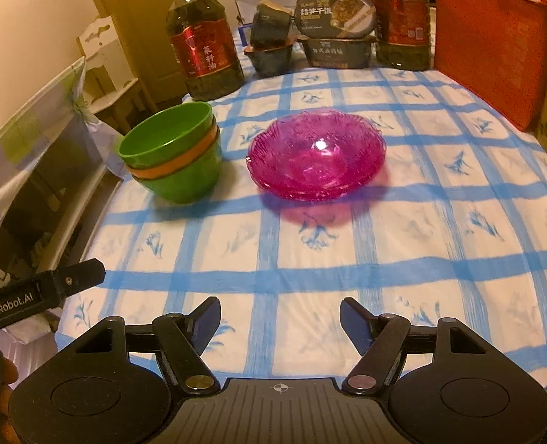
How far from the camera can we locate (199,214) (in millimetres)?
392

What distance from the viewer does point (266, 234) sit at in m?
0.340

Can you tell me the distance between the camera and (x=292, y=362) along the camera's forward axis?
0.238 metres

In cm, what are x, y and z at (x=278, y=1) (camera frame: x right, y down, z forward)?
(1.4, -85.2, 81.6)

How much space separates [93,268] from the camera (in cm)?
16.6

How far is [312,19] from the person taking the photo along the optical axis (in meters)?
0.560

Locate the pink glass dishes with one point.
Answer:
[316, 158]

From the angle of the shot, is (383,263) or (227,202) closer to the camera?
(383,263)

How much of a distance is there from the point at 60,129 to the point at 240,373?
0.901 meters

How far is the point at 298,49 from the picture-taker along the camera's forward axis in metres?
0.728

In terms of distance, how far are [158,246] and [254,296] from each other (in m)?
0.170

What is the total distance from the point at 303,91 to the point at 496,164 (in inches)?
16.75

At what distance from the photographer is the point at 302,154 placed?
409mm

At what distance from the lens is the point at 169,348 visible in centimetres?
7.1

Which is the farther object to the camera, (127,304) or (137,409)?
(127,304)

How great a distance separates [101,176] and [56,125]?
0.280 metres

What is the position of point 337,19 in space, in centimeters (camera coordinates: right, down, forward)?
(15.2, -49.9, 53.3)
